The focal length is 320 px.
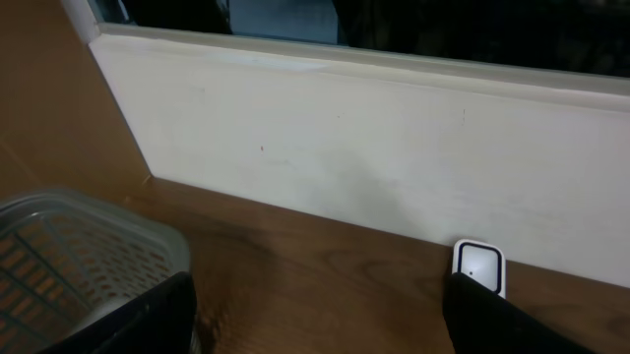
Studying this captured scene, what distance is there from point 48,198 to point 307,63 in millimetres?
418

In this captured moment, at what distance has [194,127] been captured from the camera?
69.1 centimetres

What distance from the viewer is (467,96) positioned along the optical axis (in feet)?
1.548

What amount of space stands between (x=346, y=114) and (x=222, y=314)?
42.8cm

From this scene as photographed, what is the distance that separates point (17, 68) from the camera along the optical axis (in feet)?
1.722

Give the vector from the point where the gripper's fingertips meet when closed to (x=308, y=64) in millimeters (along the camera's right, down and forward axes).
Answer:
(-13, -217, 422)

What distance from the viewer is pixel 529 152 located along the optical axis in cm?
49.7

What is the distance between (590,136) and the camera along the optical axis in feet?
1.487

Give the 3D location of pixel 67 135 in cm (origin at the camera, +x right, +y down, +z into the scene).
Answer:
(-49.4, -8.3, 62.5)

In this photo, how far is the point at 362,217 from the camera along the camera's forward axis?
0.717 meters

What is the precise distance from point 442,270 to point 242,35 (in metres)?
0.599

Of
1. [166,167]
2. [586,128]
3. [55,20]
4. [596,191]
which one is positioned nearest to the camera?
[586,128]

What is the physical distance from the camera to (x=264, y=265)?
2.173ft

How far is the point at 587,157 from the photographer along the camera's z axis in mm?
474

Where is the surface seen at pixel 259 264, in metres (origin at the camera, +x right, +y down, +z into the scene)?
(-0.120, 0.181, 0.664)

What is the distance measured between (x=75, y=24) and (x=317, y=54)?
0.471 meters

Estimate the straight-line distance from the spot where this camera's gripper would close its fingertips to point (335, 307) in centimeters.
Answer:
54.3

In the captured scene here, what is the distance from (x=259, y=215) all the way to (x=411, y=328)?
1.328 feet

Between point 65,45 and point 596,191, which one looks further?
point 65,45

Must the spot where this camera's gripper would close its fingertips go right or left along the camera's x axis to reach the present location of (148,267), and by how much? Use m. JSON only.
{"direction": "left", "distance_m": 0.231}

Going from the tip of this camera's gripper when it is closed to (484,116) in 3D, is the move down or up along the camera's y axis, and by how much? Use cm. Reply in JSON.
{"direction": "up", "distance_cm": 12.6}

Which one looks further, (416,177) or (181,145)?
(181,145)

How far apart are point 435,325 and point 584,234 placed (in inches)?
12.31

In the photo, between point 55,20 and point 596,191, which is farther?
point 55,20

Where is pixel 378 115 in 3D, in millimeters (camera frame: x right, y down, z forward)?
(102, -103, 536)

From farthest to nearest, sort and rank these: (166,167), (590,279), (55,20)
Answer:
(166,167) → (590,279) → (55,20)

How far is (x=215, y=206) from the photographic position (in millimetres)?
784
